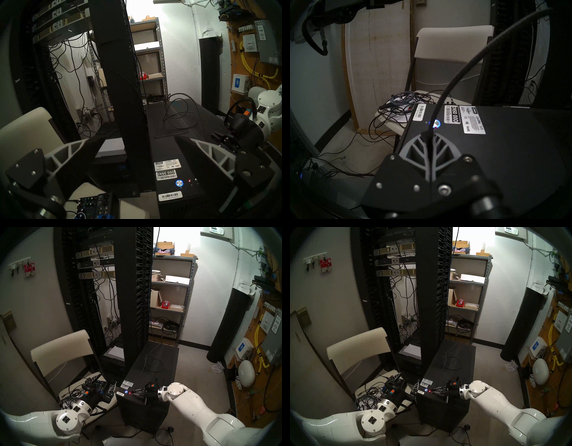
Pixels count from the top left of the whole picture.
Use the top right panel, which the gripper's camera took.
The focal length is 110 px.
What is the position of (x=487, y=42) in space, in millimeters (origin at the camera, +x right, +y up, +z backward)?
(281, 312, -473)

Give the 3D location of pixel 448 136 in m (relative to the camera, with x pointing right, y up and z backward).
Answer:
(0.025, -0.040, -0.143)

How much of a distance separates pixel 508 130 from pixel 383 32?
95.9cm

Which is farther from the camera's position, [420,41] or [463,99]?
[463,99]

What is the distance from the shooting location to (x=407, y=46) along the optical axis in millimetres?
760

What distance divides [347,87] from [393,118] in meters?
0.735

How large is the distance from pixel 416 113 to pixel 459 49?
56.9cm

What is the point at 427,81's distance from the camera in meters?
1.044

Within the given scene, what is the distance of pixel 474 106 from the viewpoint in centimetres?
20.1

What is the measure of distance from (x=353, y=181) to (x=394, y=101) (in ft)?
2.135

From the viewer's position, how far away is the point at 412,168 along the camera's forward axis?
66mm

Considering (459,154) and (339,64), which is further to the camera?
(339,64)

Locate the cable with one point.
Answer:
[458, 76]

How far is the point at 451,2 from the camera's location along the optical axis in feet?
2.224

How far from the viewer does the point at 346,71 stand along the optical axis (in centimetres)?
85.1

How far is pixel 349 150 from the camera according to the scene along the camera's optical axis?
2.794 feet

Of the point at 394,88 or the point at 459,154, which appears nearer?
the point at 459,154

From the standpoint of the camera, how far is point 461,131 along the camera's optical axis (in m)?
0.149
